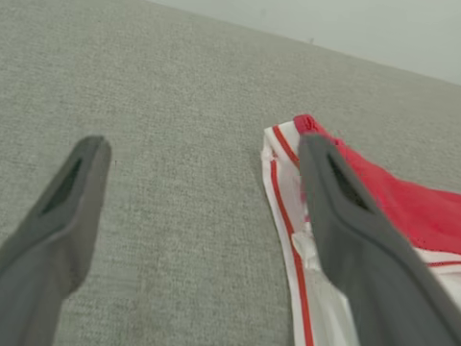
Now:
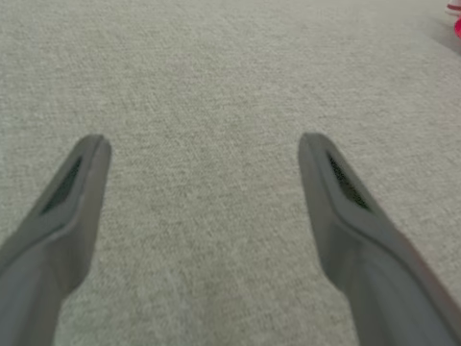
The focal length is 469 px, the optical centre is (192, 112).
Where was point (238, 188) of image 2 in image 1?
[413, 177]
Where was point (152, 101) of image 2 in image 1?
[368, 125]
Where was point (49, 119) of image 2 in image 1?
[317, 118]
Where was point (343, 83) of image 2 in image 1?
out of view
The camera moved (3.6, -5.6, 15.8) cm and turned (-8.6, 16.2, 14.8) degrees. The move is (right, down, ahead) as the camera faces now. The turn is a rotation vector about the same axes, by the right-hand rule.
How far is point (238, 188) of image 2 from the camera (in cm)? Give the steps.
Match in image 1: (413, 177)
Lens distortion: small
Corrected for the turn = (413, 177) rotated by (8.6, -16.2, -14.8) degrees = (267, 67)
Disparity in y = 67 − 188 = -121 px
Pixels from centre = 67 − 112 = -45 px
Depth = (focal length × move down − pixels from centre × move ahead) / disparity = (469 × (-5.6) − (-45) × 15.8) / (-121) = (-2626.4 − (-711)) / (-121) = -1915.4 / (-121) = 15.8 cm
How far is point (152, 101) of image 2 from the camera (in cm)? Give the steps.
Match in image 1: (368, 125)
Lens distortion: small
Corrected for the turn = (368, 125) rotated by (8.6, -16.2, -14.8) degrees = (219, 29)
Disparity in y = 29 − 101 = -72 px
Pixels from centre = 29 − 112 = -83 px
Depth = (focal length × move down − pixels from centre × move ahead) / disparity = (469 × (-5.6) − (-83) × 15.8) / (-72) = (-2626.4 − (-1311.4)) / (-72) = -1315 / (-72) = 18.3 cm
